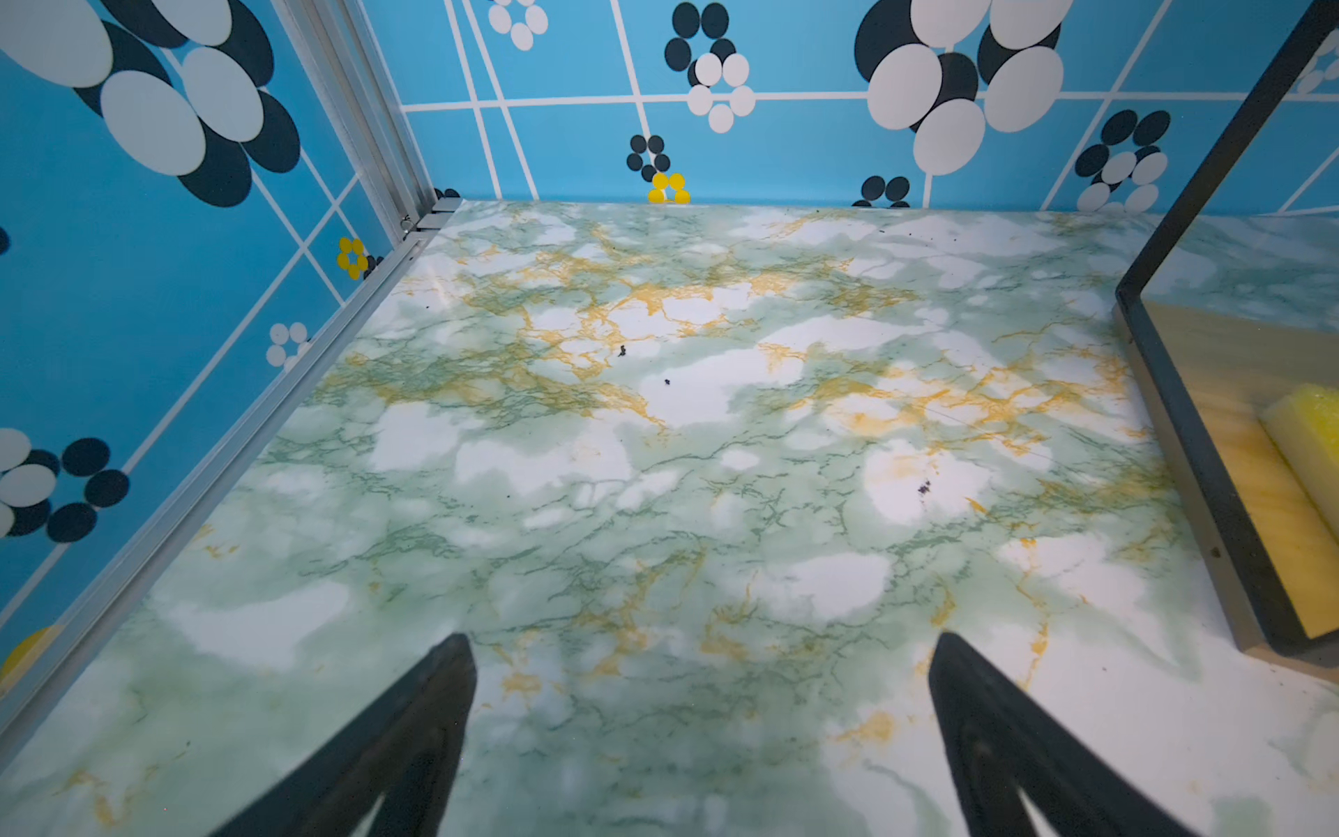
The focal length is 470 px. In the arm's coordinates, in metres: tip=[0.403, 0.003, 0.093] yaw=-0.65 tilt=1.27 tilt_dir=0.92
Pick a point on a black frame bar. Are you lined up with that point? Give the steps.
Black frame bar: pixel (1174, 228)
Going straight down, the gripper lands at: (697, 754)
Error right in the picture ≈ 0.262 m
Error up in the picture ≈ 0.207 m
Picture right, in the arm's axes = (cos(yaw), sin(yaw)) = (cos(-0.65), sin(-0.65)) = (0.796, -0.605)
Picture up, in the arm's axes = (-sin(yaw), cos(yaw)) = (0.605, 0.796)
Move = error right * picture right + error up * picture up = 0.262 * (0.796, -0.605) + 0.207 * (0.605, 0.796) = (0.334, 0.006) m
Goal = tip + move = (0.403, 0.003) + (0.334, 0.006) = (0.737, 0.009) m
Distance to move = sqrt(0.334^2 + 0.006^2) = 0.334 m
Lined up (within 0.02 m)? 0.334 >= 0.02, so no
